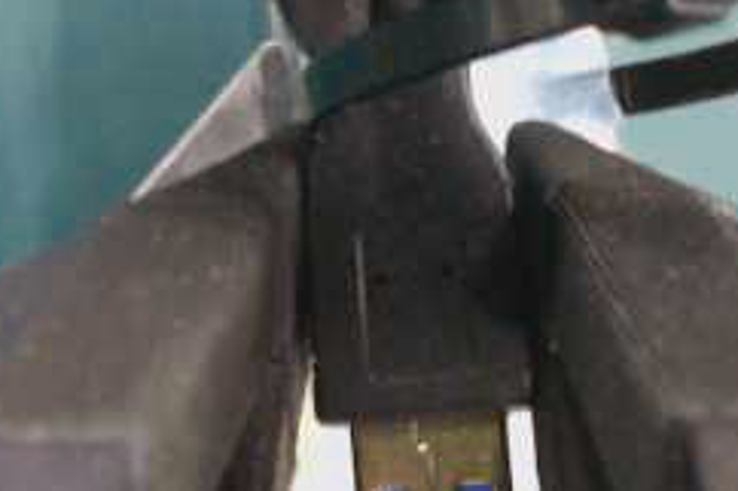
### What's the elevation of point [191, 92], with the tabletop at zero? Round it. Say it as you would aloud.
zero inches

